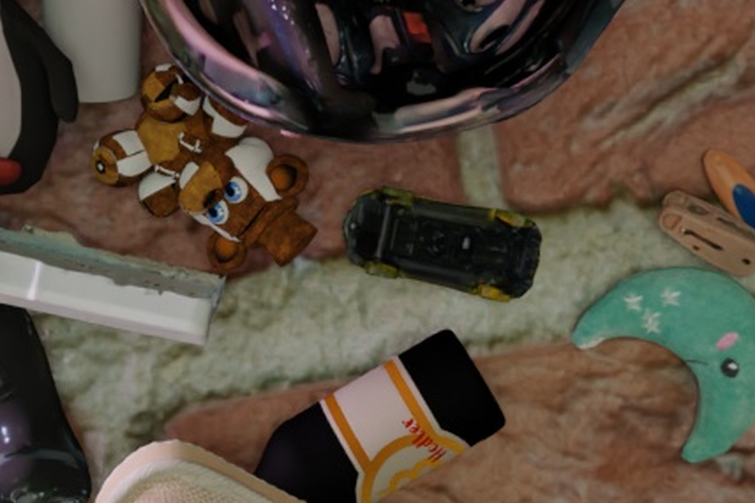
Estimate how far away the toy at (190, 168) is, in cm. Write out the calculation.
Edge pixels: (112, 132), (290, 263)
True size ~ 11.4 cm
Size in the image = sqrt((290 - 112)**2 + (263 - 132)**2) = 221 px
Focal length ~ 1620 px
Depth = focal length * true size / size in the image = 1620 * 11.4 / 221 = 83.6 cm
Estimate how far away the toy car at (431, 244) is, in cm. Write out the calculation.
Edge pixels: (343, 224), (538, 263)
True size ~ 10.4 cm
Size in the image = sqrt((538 - 343)**2 + (263 - 224)**2) = 199 px
Depth = focal length * true size / size in the image = 1620 * 10.4 / 199 = 84.7 cm
